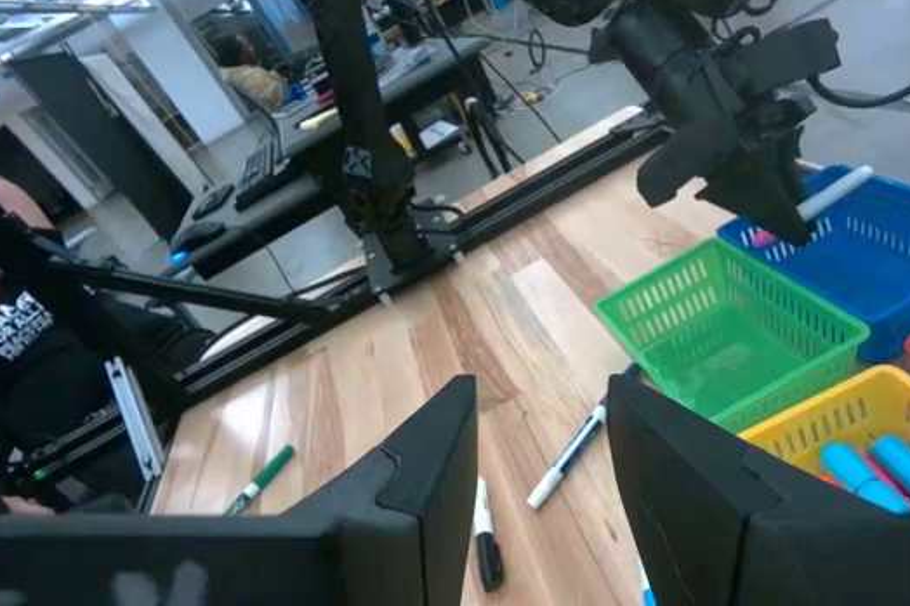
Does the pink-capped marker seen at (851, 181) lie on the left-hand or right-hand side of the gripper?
right

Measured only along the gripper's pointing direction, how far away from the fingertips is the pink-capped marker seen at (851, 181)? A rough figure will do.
29 cm

